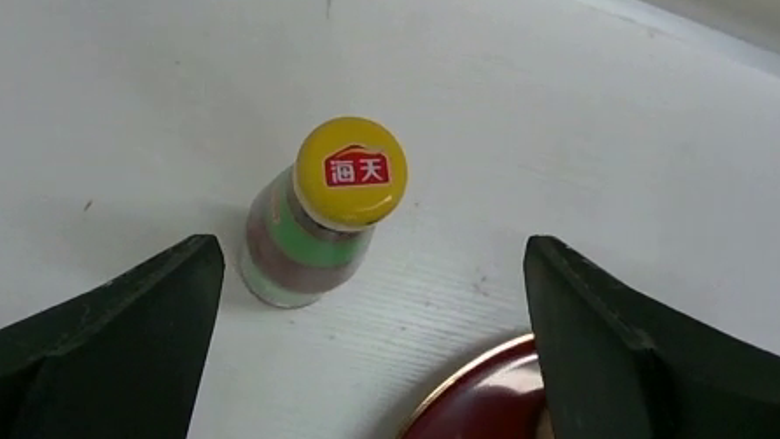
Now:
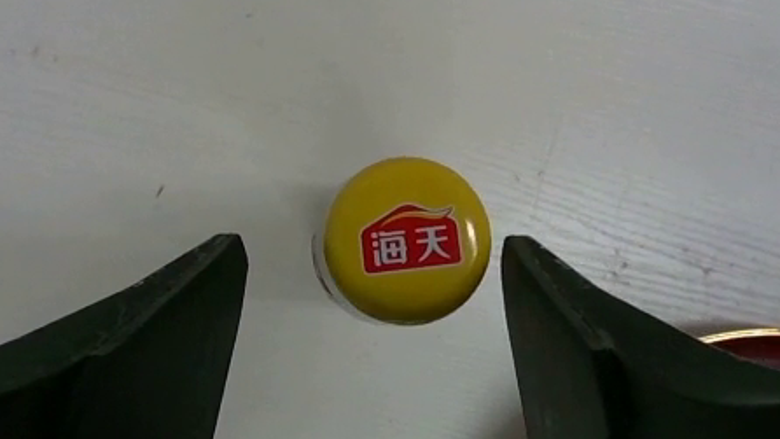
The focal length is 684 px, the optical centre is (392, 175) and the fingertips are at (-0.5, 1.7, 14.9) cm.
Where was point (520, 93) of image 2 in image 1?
[402, 139]
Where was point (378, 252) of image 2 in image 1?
[335, 174]
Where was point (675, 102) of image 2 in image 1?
[520, 153]
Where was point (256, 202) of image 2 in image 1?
[178, 216]
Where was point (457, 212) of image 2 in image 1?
[387, 153]
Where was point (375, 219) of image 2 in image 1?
[333, 153]
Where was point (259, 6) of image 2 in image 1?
[185, 55]
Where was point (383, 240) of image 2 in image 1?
[338, 166]
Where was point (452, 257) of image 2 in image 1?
[383, 180]
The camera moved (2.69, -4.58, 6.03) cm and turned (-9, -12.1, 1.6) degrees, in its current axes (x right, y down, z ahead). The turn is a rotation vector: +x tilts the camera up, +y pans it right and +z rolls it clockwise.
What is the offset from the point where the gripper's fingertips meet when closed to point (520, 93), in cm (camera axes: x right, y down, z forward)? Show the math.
Same point in image 1: (402, 139)
Lens distortion: small
With the camera's turn undone = (402, 139) rotated by (9, 12.1, -1.6) degrees = (549, 24)
Disparity in y = 24 - 93 = -69 px
Pixels from centre = 24 - 175 = -151 px
Depth = (focal length · move down - pixels from centre · move ahead) / disparity = (684 · (-4.58) - (-151) · 6.03) / (-69) = (-3132.72 - (-910.53)) / (-69) = -2222.19 / (-69) = 32.2 cm
Right of the camera = (x - centre x) · depth / focal length = (520 - 392) · 32.2 / 684 = 6.0 cm
Down from the camera = (y - centre y) · depth / focal length = (93 - 175) · 32.2 / 684 = -3.9 cm
Offset = (right, down, depth) - fingertips = (6.0, -3.9, 32.2) - (-0.5, 1.7, 14.9) = (6.5, -5.6, 17.3) cm
Between the fingers? no
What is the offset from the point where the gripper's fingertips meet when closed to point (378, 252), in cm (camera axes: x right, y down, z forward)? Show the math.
Same point in image 1: (335, 174)
Lens distortion: small
With the camera's turn undone = (335, 174) rotated by (9, 12.1, -1.6) degrees = (479, 65)
Disparity in y = 65 - 252 = -187 px
Pixels from centre = 65 - 175 = -110 px
Depth = (focal length · move down - pixels from centre · move ahead) / disparity = (684 · (-4.58) - (-110) · 6.03) / (-187) = (-3132.72 - (-663.3)) / (-187) = -2469.42 / (-187) = 13.2 cm
Right of the camera = (x - centre x) · depth / focal length = (378 - 392) · 13.2 / 684 = -0.3 cm
Down from the camera = (y - centre y) · depth / focal length = (252 - 175) · 13.2 / 684 = 1.5 cm
Offset = (right, down, depth) - fingertips = (-0.3, 1.5, 13.2) - (-0.5, 1.7, 14.9) = (0.2, -0.2, -1.7) cm
Between the fingers? maybe
